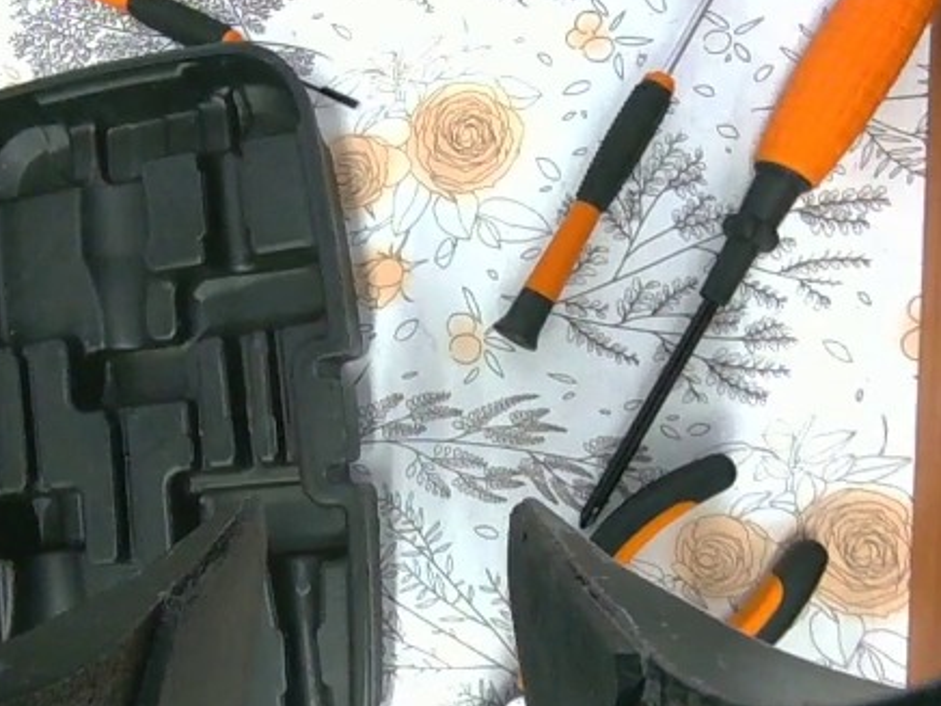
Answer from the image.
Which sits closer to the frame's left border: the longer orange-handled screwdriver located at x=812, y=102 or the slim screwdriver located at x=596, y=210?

the slim screwdriver

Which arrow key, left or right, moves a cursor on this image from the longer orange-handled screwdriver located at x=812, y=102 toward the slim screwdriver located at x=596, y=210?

left

